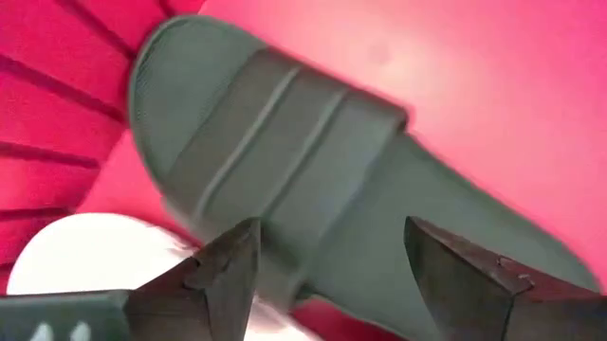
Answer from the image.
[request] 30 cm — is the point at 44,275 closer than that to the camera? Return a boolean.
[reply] true
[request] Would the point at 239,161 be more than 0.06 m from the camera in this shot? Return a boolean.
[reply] true
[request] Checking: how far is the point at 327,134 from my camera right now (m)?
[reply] 0.12 m
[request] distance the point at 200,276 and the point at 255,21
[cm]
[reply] 15 cm
